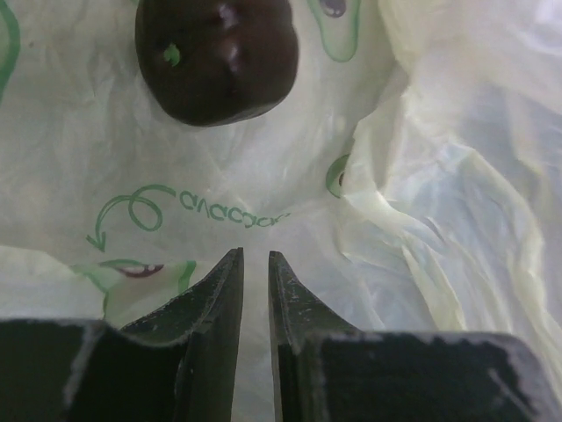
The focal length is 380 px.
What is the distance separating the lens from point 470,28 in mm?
221

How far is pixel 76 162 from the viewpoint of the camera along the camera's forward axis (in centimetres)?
15.2

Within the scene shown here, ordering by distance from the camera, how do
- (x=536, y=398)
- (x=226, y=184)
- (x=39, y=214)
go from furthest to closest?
(x=226, y=184) → (x=39, y=214) → (x=536, y=398)

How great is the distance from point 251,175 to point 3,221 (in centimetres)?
11.3

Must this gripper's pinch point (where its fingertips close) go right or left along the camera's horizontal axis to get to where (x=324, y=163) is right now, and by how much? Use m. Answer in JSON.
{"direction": "right", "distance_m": 0.037}

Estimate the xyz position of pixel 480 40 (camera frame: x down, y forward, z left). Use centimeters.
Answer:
(-10.0, 22.3, -11.7)

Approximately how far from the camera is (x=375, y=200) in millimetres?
232

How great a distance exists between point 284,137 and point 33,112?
0.123 m

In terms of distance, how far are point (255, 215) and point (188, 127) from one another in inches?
2.34

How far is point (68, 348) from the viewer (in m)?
0.032

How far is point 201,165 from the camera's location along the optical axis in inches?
7.39

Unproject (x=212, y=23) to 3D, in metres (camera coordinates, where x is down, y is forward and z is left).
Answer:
(-0.068, 0.136, 0.025)

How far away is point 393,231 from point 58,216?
186 millimetres

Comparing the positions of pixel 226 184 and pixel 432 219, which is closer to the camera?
pixel 226 184

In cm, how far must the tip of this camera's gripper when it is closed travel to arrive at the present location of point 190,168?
6.3

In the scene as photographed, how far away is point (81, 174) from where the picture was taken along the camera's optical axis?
15.4cm

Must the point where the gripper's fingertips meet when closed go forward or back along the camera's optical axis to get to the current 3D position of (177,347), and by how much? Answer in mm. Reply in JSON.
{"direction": "back", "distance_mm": 99}

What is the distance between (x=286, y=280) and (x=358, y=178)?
13.5cm

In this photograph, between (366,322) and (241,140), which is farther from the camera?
(366,322)

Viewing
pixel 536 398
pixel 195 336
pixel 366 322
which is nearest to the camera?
pixel 536 398

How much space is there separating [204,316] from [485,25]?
9.17 inches

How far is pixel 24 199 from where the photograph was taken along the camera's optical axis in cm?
14.2

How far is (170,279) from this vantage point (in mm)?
183

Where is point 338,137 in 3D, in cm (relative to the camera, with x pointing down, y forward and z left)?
(-4.5, 23.7, -3.6)

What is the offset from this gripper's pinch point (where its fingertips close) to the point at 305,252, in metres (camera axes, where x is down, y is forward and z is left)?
(0.007, 0.084, -0.025)

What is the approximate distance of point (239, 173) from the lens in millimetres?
201

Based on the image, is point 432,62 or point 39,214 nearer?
point 39,214
